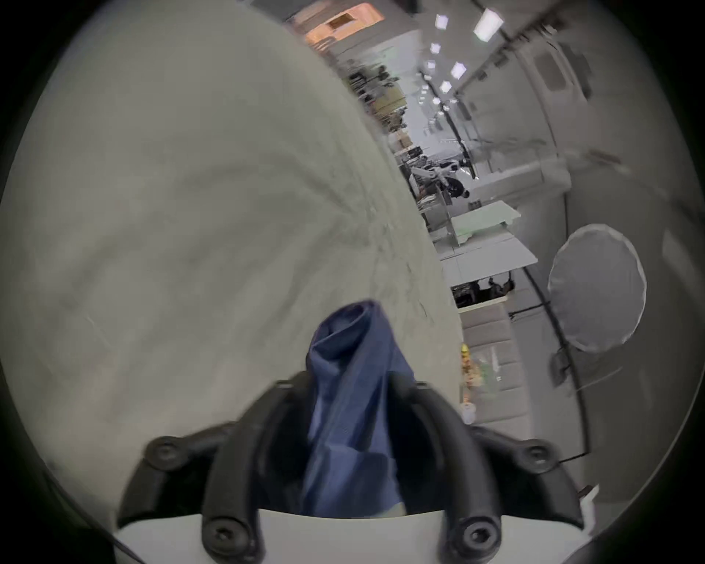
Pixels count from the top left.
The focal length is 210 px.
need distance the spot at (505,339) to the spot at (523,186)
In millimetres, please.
6006 mm
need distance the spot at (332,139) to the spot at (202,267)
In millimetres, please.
275 mm
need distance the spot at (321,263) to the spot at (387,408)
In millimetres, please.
109 mm
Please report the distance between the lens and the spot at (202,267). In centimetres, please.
Approximately 7.6 cm.
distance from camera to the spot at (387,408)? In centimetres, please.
Close to 8.8 cm.
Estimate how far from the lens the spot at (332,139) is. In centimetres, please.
I'd say 25.9 cm.
